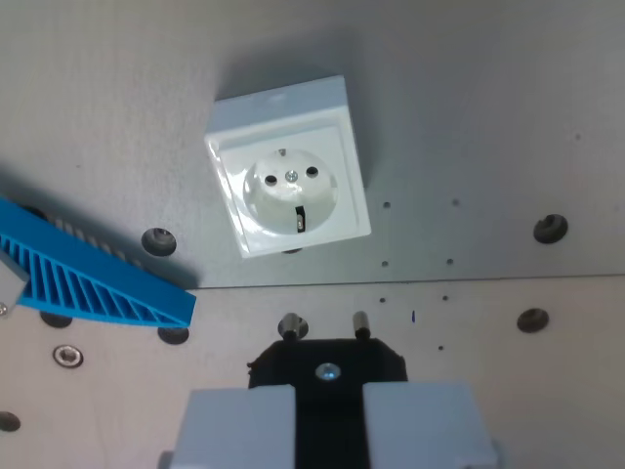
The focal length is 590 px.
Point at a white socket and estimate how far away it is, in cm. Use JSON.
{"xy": [280, 144], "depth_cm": 23.4}
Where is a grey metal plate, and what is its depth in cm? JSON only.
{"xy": [486, 105], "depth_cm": 27.4}
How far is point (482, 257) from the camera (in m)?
0.32
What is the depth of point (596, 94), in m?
0.27
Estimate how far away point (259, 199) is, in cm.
25.3
